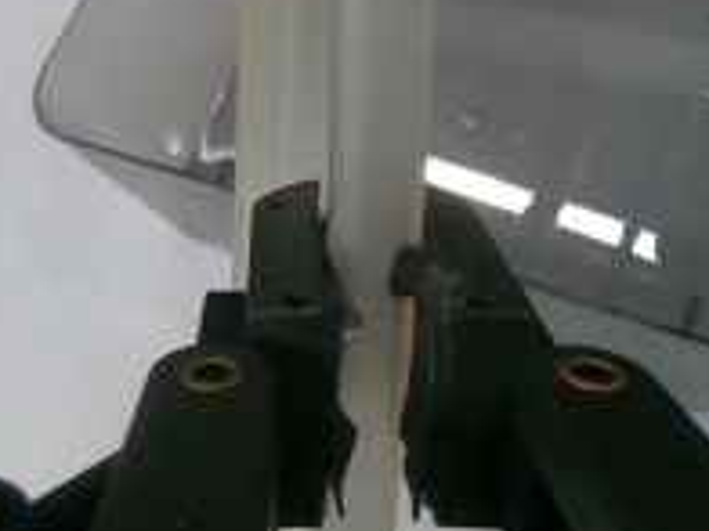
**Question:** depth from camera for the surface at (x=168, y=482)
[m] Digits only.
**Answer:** 0.059

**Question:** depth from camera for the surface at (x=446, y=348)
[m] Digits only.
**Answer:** 0.078

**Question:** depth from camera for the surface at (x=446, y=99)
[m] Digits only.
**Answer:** 0.319

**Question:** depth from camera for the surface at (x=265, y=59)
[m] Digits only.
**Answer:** 0.172

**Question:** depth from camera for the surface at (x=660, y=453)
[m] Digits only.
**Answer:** 0.066

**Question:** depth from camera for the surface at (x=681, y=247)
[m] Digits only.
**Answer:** 0.279

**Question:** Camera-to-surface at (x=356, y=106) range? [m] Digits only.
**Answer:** 0.082

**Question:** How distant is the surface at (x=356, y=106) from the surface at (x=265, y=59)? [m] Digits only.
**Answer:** 0.097

